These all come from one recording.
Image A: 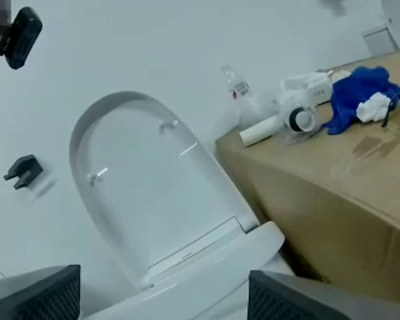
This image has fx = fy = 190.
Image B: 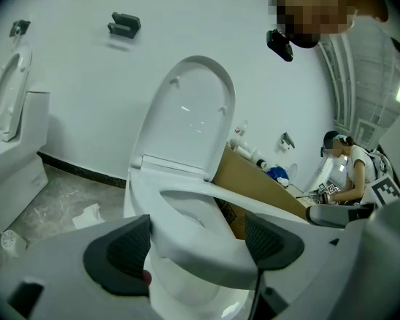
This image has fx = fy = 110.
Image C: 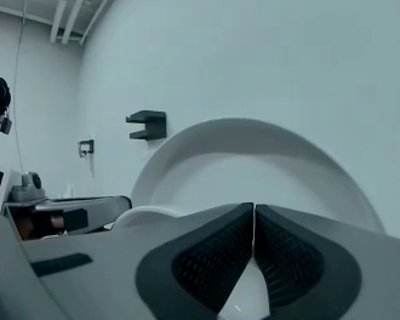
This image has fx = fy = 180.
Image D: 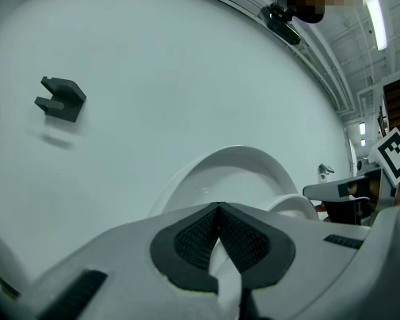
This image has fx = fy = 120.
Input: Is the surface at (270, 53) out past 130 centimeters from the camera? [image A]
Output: no
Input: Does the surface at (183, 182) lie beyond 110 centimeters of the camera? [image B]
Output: no
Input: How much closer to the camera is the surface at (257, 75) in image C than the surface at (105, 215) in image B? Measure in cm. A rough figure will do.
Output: 12
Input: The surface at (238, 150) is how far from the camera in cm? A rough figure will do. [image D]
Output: 20
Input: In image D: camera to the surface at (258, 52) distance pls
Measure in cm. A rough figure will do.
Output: 66
